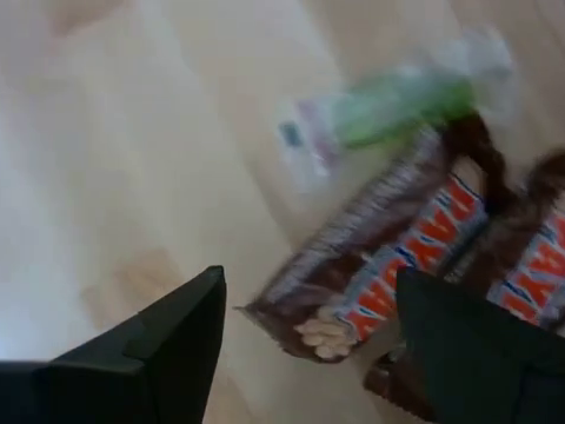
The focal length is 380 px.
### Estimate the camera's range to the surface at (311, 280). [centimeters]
In this image, the depth of the surface at (311, 280) is roughly 11.8 centimeters.

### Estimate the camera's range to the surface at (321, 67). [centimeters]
In this image, the depth of the surface at (321, 67) is roughly 13.8 centimeters.

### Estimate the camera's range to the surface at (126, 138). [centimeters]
In this image, the depth of the surface at (126, 138) is roughly 14.7 centimeters.

